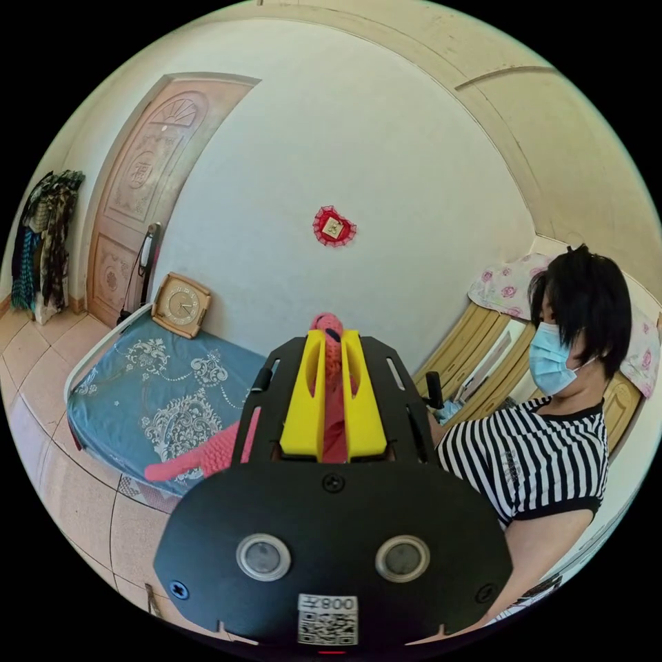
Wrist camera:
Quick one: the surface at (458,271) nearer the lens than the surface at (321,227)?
No
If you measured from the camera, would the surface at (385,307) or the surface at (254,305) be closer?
The surface at (254,305)
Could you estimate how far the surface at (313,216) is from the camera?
1.02 metres
